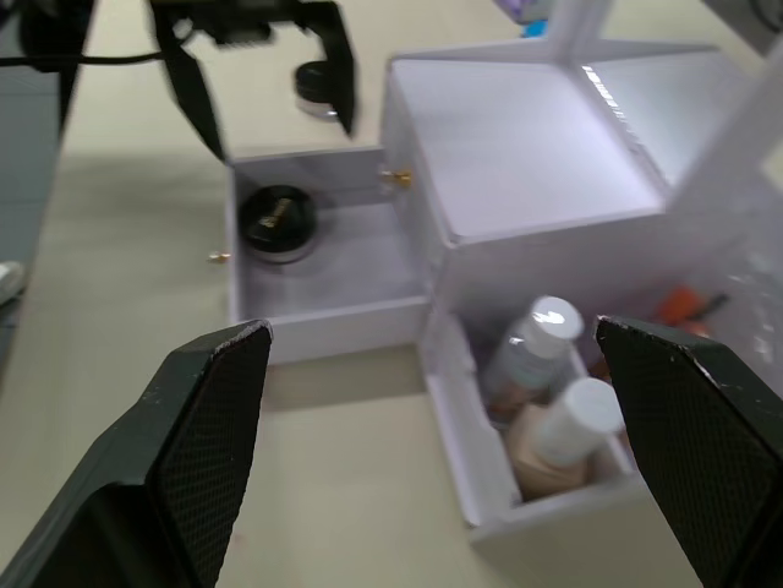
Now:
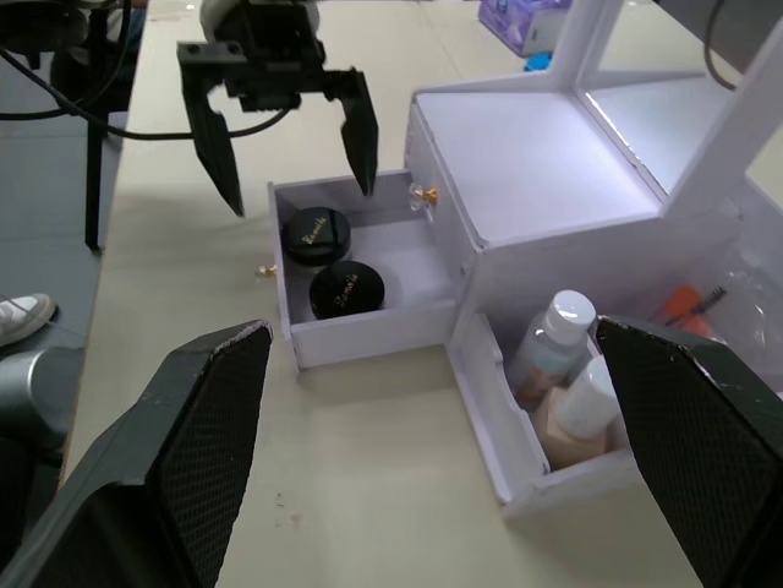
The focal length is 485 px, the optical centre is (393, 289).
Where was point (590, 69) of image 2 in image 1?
[590, 38]
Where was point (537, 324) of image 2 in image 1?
[515, 332]
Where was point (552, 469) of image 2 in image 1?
[523, 499]
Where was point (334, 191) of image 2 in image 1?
[300, 168]
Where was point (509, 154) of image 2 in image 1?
[494, 134]
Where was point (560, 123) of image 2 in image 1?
[555, 99]
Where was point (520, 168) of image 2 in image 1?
[505, 150]
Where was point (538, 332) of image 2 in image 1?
[516, 341]
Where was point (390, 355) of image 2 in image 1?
[356, 354]
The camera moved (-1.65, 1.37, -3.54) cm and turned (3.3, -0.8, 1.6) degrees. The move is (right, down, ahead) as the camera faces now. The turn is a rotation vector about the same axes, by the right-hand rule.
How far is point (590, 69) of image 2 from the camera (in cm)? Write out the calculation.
Match in image 1: (590, 38)
Lens distortion: small
Corrected for the turn = (590, 38) rotated by (-3.3, 0.8, -1.6) degrees = (586, 66)
Disparity in x = 586 - 590 = -4 px, too small to triangulate
Estimated depth: about 36.6 cm
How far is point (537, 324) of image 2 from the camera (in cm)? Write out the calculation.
Match in image 1: (515, 332)
Lens distortion: small
Corrected for the turn = (515, 332) rotated by (-3.3, 0.8, -1.6) degrees = (525, 357)
Disparity in y = 357 - 324 = 33 px
Pixels from centre = 357 - 289 = 68 px
Depth = (focal length * move down - pixels from centre * move ahead) / disparity = (485 * 1.37 - 68 * (-3.54)) / 33 = (664.45 - (-240.72)) / 33 = 905.17 / 33 = 27.4 cm
